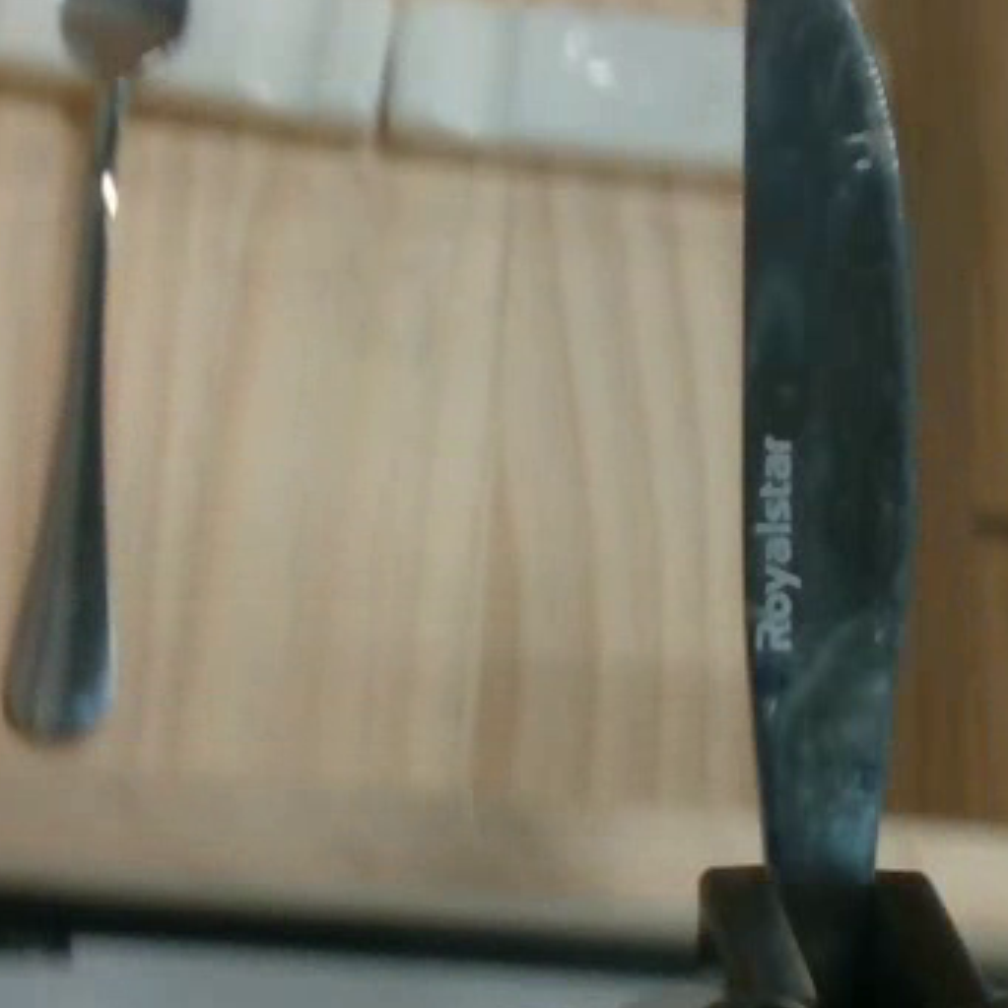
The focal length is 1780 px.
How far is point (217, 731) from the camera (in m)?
0.374
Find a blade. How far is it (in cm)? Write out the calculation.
Location: (820, 498)
Opposite edges: (743, 410), (911, 410)
Size in the image = 911 - 743 = 168 px
Real size: about 1.6 cm
Distance = focal length * real size / size in the image = 1780 * 1.6 / 168 = 17.0 cm
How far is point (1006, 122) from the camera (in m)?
0.388
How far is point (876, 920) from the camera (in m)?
0.170
